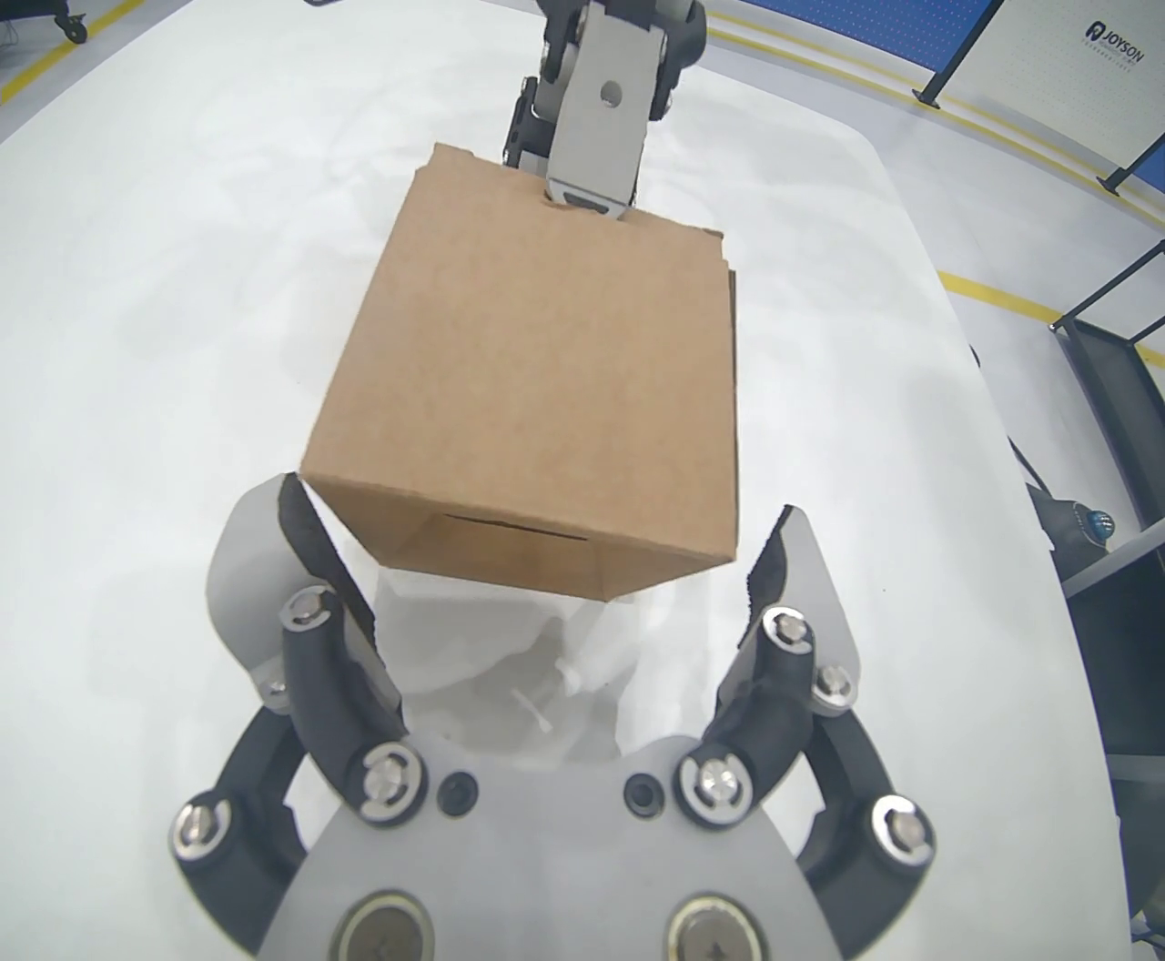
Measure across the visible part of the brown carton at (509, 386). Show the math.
Real size: about 8.4 cm
Endpoints: (350, 334), (735, 460)
Apparent size = sqrt((735 - 350)^2 + (460 - 334)^2) = 405 px
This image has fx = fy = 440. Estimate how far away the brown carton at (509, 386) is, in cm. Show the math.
Distance from the camera = focal length * real size / apparent size = 440 * 8.4 / 405 = 9.1 cm
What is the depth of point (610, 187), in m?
0.110
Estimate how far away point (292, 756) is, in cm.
7.4
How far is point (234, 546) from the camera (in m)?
0.080
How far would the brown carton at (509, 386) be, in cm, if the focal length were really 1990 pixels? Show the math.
Distance from the camera = focal length * real size / apparent size = 1990 * 8.4 / 405 = 41.3 cm
